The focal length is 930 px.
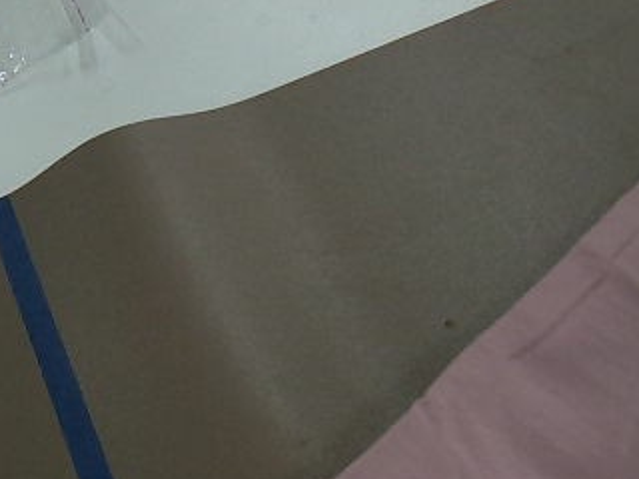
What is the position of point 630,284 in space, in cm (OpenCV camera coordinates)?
(9.7, 1.5, 30.8)

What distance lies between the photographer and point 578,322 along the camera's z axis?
0.300 m

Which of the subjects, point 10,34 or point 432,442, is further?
point 10,34

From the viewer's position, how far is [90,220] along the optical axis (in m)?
0.325

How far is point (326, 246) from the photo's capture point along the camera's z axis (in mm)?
318

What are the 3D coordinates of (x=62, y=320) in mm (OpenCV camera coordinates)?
(-86, 27, 304)

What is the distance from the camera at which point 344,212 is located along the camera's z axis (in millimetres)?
326

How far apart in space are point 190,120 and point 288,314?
9.0cm

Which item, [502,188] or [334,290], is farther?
[502,188]

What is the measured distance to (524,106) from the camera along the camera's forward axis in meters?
0.349

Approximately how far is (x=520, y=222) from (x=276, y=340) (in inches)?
3.60

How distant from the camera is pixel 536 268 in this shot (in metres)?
0.312

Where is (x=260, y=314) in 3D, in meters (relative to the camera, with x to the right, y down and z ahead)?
(-0.019, 0.024, 0.303)

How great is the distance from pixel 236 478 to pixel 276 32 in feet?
1.017

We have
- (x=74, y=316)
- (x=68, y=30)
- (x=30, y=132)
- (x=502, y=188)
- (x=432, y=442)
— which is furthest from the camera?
(x=68, y=30)

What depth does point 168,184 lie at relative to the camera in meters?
0.333

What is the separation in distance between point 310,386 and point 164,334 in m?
0.051

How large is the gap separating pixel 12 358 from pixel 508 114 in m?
0.193

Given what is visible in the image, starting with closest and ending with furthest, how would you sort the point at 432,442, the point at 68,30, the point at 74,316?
the point at 432,442 < the point at 74,316 < the point at 68,30

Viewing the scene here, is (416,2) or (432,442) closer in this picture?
(432,442)

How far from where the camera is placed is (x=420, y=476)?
0.272 m

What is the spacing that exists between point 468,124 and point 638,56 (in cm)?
6.8

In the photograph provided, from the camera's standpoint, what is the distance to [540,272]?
0.311 metres
